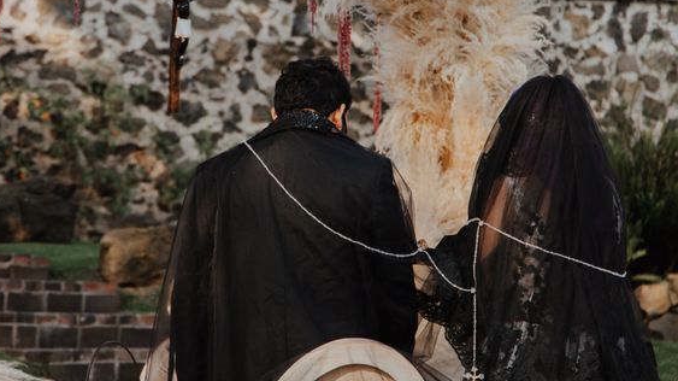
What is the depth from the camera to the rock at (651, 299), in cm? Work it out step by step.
Opposite edges: (646, 283), (658, 316)
True size across the view ≈ 22.0 cm
Apparent size = √((658 − 646)² + (316 − 283)²) = 35 px
Focal length ≈ 1140 px
Depth = focal length × true size ÷ apparent size = 1140 × 22.0 ÷ 35 = 716.6 cm
